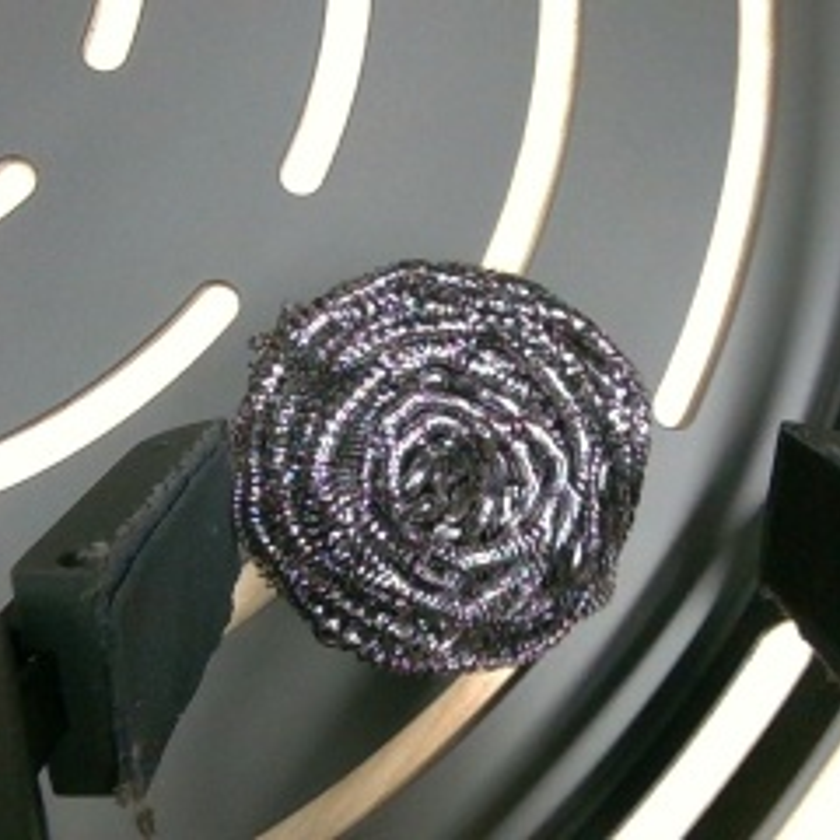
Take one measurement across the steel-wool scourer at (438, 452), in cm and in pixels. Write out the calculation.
Physical size ≈ 5.9 cm
Edge pixels: (377, 662), (492, 269)
Size in the image = √((492 − 377)² + (662 − 269)²) = 409 px
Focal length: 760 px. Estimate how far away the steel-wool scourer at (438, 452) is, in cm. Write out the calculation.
Distance = focal length × physical size ÷ size in the image = 760 × 5.9 ÷ 409 = 11.0 cm
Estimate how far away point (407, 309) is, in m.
0.110
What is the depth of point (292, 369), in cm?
9.3
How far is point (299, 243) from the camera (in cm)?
13.8
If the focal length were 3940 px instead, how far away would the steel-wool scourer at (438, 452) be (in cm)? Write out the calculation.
Distance = focal length × physical size ÷ size in the image = 3940 × 5.9 ÷ 409 = 56.8 cm
